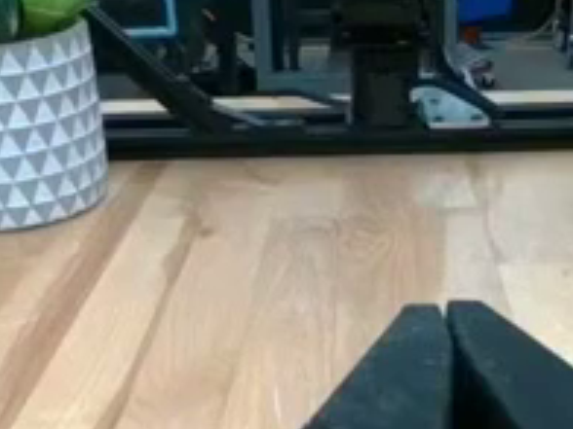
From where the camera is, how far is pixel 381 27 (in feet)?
2.333

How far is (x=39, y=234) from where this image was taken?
632mm

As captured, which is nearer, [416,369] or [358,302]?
[416,369]

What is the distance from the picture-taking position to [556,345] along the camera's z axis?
46.1 centimetres

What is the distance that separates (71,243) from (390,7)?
28.3 centimetres

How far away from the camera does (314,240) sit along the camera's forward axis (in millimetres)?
597

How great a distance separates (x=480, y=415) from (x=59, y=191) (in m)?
0.583

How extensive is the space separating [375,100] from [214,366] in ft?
1.119

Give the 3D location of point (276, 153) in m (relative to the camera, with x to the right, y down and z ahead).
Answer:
(-0.007, -0.049, 0.759)

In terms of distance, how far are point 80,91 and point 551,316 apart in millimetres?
343

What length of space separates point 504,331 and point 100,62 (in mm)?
683

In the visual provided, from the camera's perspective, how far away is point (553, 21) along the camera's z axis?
4461 millimetres

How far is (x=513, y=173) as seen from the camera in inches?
27.26

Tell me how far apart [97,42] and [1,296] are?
9.88 inches

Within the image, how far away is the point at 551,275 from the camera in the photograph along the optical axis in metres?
0.534

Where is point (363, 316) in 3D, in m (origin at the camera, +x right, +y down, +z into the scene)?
(0.042, 0.054, 0.502)

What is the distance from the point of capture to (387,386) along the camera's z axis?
3.20 inches

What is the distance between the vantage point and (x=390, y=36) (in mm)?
719

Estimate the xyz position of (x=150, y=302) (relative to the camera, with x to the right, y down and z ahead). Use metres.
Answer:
(-0.074, 0.048, 0.531)
